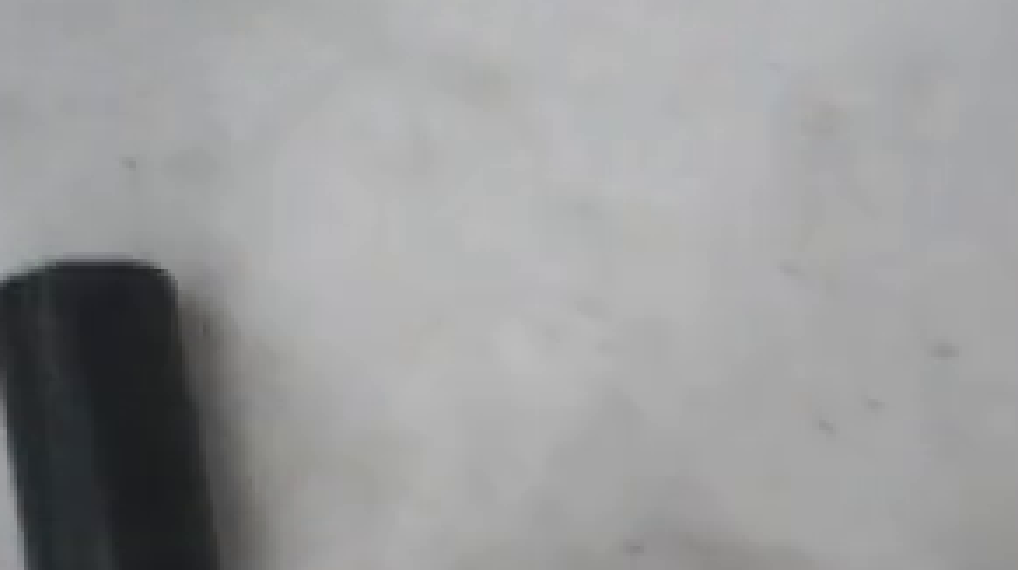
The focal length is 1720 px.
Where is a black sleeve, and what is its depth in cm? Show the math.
Position in the image: (106, 452)
Opposite edges: (12, 466), (203, 439)
Size in pixels = sqrt((203 - 12)**2 + (466 - 439)**2) = 193 px
Actual size ~ 1.5 cm
Depth = focal length * actual size / size in pixels = 1720 * 1.5 / 193 = 13.4 cm
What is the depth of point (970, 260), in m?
0.150
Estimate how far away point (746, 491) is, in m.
0.148
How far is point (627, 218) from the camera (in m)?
0.149
